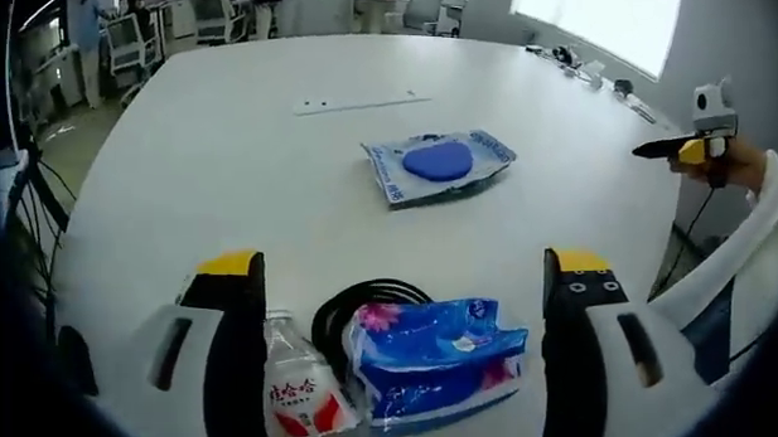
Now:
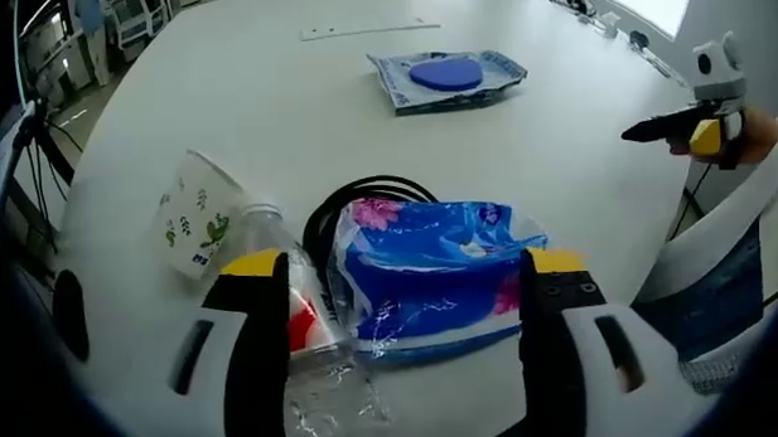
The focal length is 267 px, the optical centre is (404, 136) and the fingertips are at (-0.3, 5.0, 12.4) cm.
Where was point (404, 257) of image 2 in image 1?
[408, 359]
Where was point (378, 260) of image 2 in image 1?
[388, 365]
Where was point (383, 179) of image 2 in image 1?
[381, 282]
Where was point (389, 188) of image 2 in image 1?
[386, 289]
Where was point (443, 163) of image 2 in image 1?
[435, 259]
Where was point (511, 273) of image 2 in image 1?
[495, 361]
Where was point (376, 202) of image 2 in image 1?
[378, 308]
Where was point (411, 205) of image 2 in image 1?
[409, 308]
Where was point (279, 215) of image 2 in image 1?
[290, 319]
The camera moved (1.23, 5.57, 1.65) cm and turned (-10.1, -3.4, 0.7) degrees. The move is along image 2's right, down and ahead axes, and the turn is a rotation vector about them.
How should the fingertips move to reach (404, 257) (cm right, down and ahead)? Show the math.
Match in image 1: (408, 359)
Lens distortion: too large to triangulate
Depth ≈ 13.8 cm
Right of the camera ≈ 0.0 cm
Down from the camera ≈ 6.7 cm
Offset = (right, down, depth) - fingertips = (0.0, 6.7, 13.8) - (-0.3, 5.0, 12.4) = (0.3, 1.7, 1.4) cm
Between the fingers? maybe
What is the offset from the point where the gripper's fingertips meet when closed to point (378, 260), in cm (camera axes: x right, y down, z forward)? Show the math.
Match in image 1: (388, 365)
Lens distortion: too large to triangulate
Depth ≈ 12.9 cm
Right of the camera ≈ -1.3 cm
Down from the camera ≈ 6.5 cm
Offset = (right, down, depth) - fingertips = (-1.3, 6.5, 12.9) - (-0.3, 5.0, 12.4) = (-1.0, 1.5, 0.5) cm
Between the fingers? maybe
